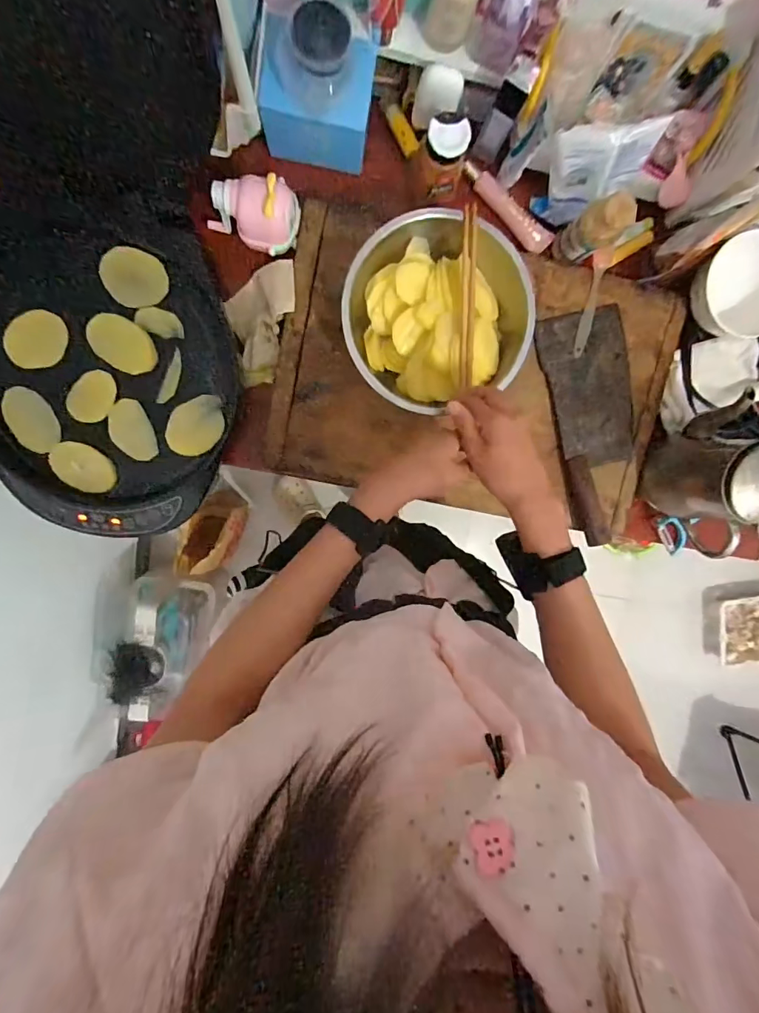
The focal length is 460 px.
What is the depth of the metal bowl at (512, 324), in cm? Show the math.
Opposite edges: (434, 208), (434, 415)
True span ≈ 24.6 cm
Span in pixels = 415 − 208 = 207 px
Distance = focal length × true span / span in pixels = 460 × 24.6 / 207 = 54.7 cm
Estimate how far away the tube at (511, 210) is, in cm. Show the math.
Opposite edges: (463, 166), (548, 247)
True span ≈ 15.3 cm
Span in pixels = √((548 − 463)² + (247 − 166)²) = 117 px
Distance = focal length × true span / span in pixels = 460 × 15.3 / 117 = 60.2 cm
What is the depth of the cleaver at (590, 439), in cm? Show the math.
Opposite edges: (561, 315), (610, 541)
True span ≈ 31.2 cm
Span in pixels = √((610 − 561)² + (541 − 315)²) = 231 px
Distance = focal length × true span / span in pixels = 460 × 31.2 / 231 = 62.1 cm
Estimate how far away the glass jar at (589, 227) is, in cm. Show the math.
Opposite edges: (558, 259), (629, 192)
True span ≈ 11.9 cm
Span in pixels = √((629 − 558)² + (259 − 192)²) = 98 px
Distance = focal length × true span / span in pixels = 460 × 11.9 / 98 = 55.9 cm
